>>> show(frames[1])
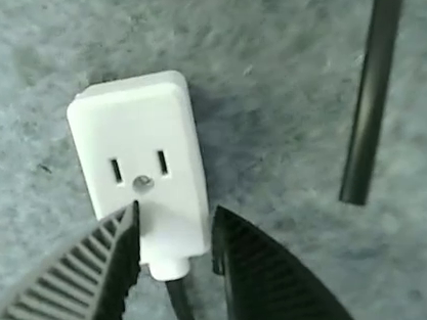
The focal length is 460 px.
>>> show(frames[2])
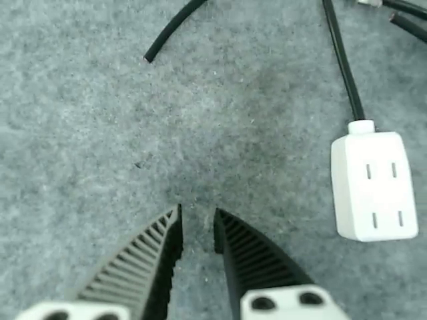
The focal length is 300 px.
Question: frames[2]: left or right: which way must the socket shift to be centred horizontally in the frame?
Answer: left

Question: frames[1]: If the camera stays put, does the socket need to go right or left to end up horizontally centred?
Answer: right

